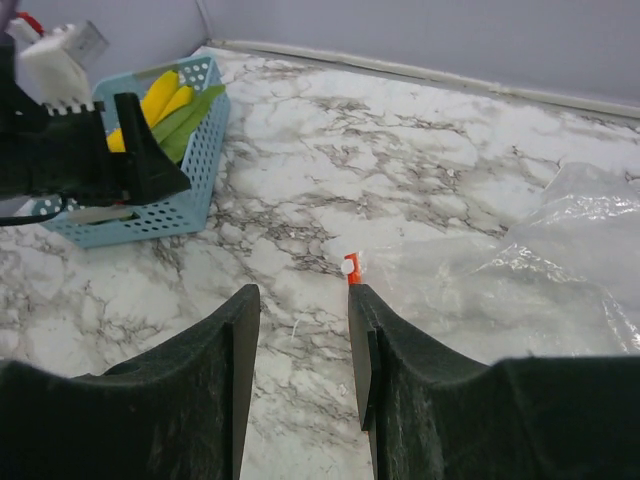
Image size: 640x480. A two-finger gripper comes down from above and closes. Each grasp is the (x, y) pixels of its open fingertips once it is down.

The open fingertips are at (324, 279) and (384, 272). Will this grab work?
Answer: Yes

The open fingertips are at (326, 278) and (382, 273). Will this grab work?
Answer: Yes

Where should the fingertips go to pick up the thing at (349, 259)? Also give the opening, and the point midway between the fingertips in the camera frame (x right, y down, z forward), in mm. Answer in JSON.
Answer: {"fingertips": [[336, 279], [372, 273]], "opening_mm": 39, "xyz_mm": [34, 36, 417]}

